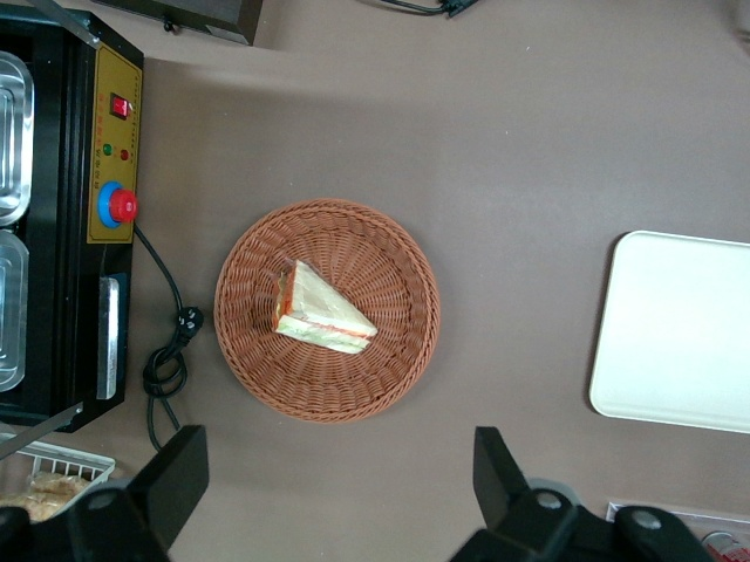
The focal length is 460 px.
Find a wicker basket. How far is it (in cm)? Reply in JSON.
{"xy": [360, 251], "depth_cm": 61.6}
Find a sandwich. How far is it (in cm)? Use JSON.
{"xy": [313, 315], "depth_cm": 52.5}
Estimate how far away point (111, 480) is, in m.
0.67
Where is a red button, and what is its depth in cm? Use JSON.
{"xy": [123, 204], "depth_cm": 55.9}
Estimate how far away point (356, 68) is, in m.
0.61
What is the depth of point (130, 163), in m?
0.59
